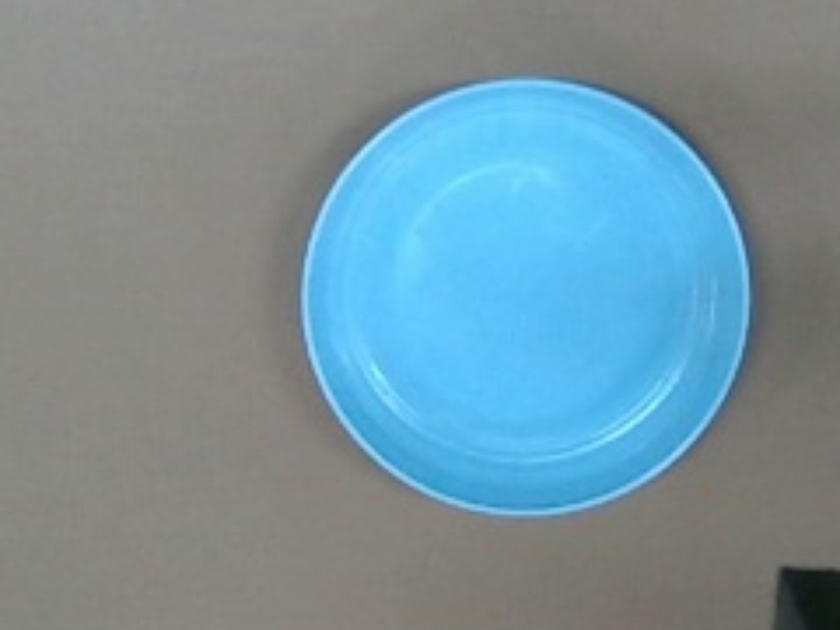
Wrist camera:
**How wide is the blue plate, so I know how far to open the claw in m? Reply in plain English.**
Just about 0.200 m.

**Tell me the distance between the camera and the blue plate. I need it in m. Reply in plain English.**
Close to 0.627 m.

